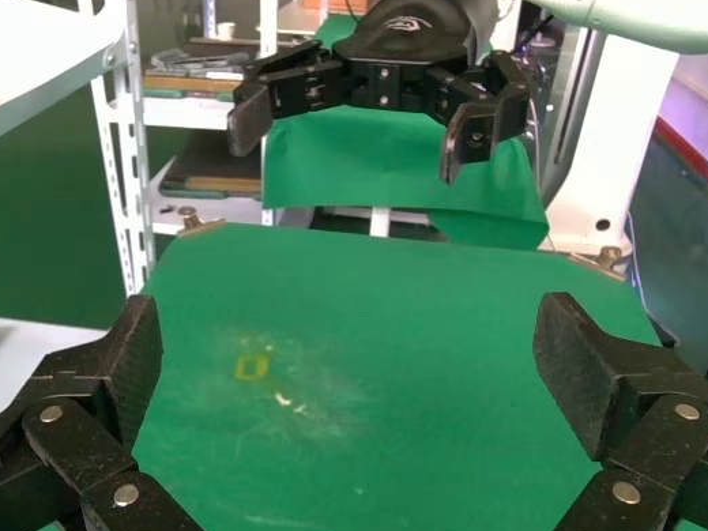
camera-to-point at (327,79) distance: 32cm
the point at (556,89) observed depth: 197cm
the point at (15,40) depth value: 53cm
